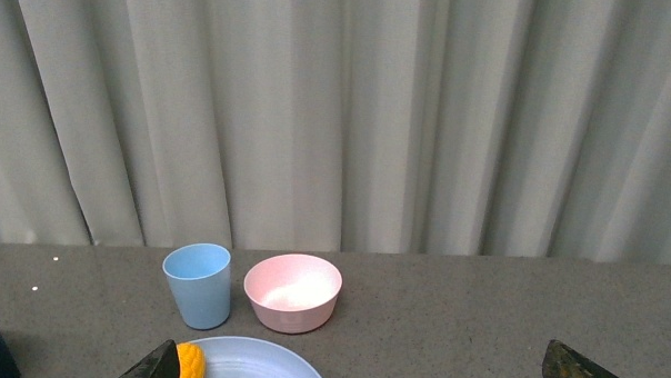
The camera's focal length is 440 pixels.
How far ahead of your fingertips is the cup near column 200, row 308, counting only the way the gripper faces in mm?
roughly 333mm
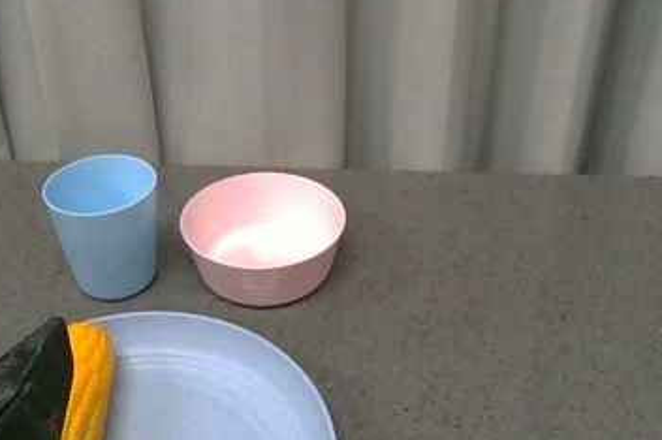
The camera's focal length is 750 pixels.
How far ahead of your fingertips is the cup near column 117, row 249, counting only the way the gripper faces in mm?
roughly 333mm
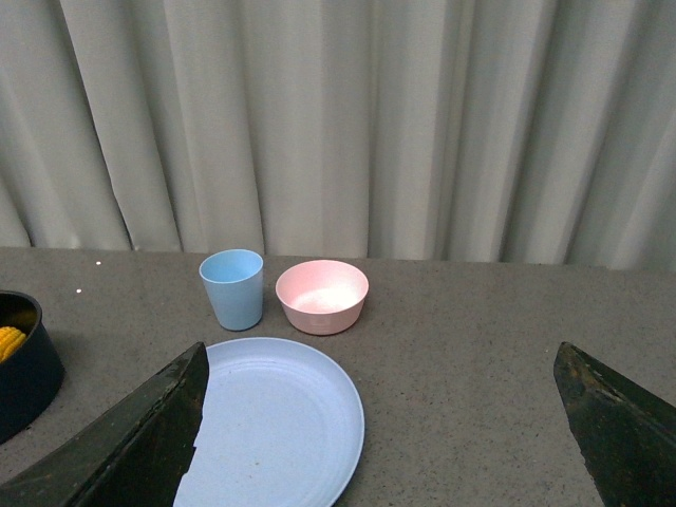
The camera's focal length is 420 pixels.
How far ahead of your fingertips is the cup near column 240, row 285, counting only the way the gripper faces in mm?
roughly 334mm
